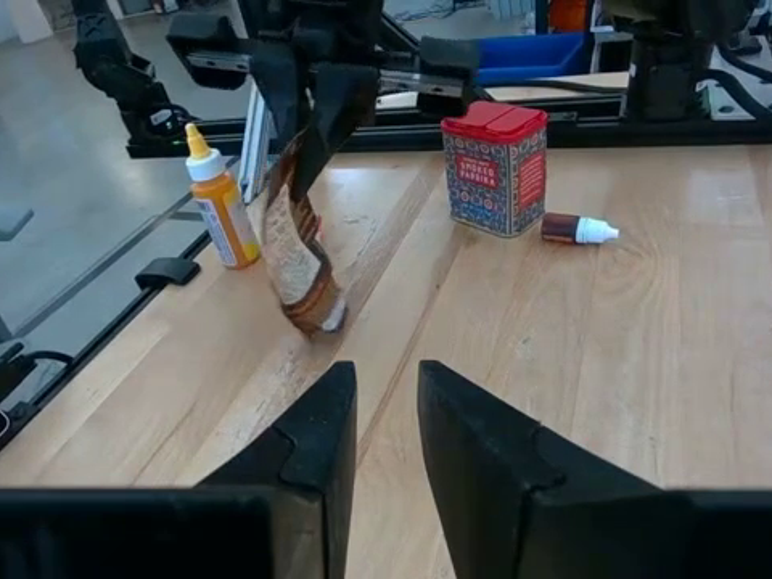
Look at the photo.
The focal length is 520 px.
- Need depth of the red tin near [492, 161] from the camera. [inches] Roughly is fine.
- Depth: 14 in.
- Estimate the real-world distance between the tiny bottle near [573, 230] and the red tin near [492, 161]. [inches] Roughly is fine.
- About 3 in.
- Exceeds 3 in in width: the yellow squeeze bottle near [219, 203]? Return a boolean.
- false
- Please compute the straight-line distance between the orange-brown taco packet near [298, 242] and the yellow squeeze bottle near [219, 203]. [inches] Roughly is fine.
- 5 in or so.
